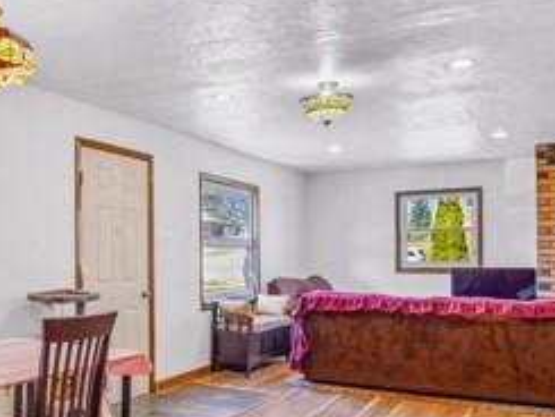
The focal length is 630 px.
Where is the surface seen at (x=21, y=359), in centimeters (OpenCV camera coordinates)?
(-109, 64, 252)

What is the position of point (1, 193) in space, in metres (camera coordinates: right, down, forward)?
(-1.79, -0.10, 3.87)

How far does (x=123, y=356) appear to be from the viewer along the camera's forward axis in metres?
2.75

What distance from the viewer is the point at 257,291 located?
7.78m

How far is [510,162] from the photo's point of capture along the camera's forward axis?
832 centimetres

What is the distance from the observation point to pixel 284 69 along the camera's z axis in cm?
416

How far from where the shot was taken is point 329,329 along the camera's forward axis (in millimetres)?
5661

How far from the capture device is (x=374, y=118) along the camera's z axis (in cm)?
577

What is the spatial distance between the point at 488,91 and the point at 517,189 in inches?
141

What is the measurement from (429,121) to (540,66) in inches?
62.1

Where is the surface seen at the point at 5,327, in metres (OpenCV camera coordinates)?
(-1.76, 0.77, 3.81)

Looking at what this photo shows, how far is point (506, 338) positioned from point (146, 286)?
114 inches

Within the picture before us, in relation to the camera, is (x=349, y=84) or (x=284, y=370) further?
(x=284, y=370)

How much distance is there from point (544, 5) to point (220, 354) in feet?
13.9

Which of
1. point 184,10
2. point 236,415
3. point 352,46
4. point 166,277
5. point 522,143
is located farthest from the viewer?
point 522,143

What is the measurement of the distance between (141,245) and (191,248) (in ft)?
2.76

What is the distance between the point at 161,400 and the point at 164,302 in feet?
3.13

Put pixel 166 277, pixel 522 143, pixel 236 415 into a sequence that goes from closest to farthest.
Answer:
pixel 236 415 → pixel 166 277 → pixel 522 143

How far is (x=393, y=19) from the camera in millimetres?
3393

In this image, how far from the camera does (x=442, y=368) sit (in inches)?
211

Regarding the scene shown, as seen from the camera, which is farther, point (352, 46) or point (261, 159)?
point (261, 159)

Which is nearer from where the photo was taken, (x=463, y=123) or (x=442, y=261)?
(x=463, y=123)

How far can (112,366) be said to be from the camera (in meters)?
2.66
